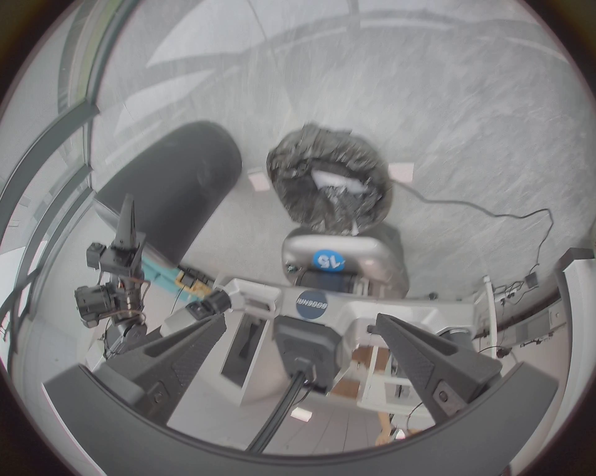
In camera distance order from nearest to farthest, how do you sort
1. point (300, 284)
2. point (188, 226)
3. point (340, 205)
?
1. point (340, 205)
2. point (188, 226)
3. point (300, 284)

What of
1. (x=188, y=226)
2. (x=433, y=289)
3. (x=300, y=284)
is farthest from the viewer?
(x=433, y=289)

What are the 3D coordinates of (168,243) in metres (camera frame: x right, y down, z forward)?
(-0.328, 0.013, 0.343)

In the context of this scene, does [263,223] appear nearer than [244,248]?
Yes

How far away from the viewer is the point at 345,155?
0.225m

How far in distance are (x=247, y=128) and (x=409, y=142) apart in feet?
1.610

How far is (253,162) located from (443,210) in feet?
2.393

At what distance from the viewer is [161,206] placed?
311mm

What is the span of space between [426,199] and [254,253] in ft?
3.891

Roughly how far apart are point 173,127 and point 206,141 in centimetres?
28.6

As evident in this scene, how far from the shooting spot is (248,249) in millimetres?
1248

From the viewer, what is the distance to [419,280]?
0.842m

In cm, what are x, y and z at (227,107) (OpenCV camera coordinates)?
(-21.7, -41.7, 39.4)

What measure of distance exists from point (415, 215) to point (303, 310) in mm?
530

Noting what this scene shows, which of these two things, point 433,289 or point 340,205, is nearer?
point 340,205

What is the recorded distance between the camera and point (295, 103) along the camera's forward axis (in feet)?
1.167

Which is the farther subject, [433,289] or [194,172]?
[433,289]

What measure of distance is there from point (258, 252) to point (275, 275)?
388 mm

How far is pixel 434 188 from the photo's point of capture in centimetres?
40.9

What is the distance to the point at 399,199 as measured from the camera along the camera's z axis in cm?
49.7

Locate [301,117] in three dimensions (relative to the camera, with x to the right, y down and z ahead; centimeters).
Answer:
(1.4, -34.2, 38.6)

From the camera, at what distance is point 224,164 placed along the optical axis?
1.574 feet

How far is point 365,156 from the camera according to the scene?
221 mm
